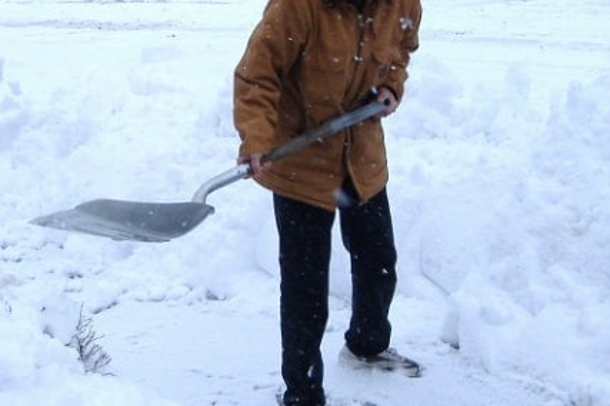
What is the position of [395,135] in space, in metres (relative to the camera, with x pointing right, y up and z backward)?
(0.47, 0.36, -6.37)

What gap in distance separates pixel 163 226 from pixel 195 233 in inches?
57.9

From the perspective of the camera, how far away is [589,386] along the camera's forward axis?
429 centimetres

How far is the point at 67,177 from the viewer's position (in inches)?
270

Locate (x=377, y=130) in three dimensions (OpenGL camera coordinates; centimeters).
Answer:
(25, 25, -424)

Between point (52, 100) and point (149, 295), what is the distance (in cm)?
265

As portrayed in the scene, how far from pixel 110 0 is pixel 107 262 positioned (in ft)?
33.7

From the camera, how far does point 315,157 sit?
159 inches

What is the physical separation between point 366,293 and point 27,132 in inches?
147

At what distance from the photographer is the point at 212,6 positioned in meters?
14.1

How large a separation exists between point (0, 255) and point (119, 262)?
69cm

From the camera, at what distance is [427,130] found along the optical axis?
6302 mm

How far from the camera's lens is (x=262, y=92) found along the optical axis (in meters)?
3.84

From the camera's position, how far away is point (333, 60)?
396 centimetres

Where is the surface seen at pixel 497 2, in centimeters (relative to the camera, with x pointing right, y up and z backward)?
(212, 221, -1337)

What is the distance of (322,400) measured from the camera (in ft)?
13.4

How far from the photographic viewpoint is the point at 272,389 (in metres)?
4.57
